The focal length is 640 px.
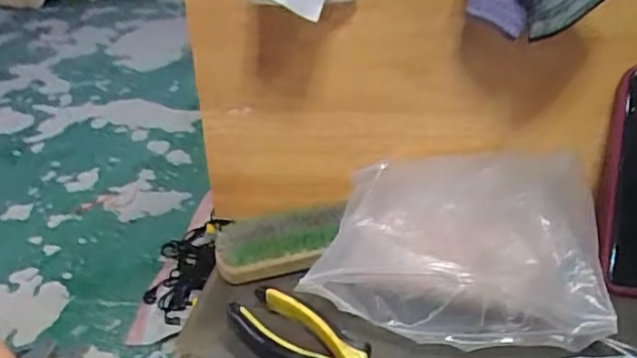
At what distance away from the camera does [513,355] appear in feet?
1.393

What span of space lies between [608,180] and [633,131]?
0.135 ft

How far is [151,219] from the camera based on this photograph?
88.23 inches

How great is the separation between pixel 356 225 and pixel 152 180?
214.4 centimetres

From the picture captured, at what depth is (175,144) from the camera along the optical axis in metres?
2.899

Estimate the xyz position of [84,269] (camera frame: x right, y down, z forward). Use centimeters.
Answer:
(-72.9, 28.3, 196.5)

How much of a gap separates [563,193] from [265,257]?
242 millimetres

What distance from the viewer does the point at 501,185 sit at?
487 mm

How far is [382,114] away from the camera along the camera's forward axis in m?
0.536

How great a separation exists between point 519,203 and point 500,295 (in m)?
0.084

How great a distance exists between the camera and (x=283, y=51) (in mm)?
490

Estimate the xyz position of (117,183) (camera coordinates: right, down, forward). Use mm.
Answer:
(-814, 19, 2584)

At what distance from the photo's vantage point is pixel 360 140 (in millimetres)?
553

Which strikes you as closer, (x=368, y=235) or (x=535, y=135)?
(x=368, y=235)

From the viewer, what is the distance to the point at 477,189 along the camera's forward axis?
1.588 ft

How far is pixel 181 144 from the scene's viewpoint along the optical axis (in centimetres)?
282.8

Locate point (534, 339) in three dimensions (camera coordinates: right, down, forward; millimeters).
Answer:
(147, 109, 429)

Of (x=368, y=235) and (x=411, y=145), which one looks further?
(x=411, y=145)

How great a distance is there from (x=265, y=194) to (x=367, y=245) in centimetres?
15.9

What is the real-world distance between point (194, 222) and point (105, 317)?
396 mm

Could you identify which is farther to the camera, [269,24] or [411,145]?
[411,145]
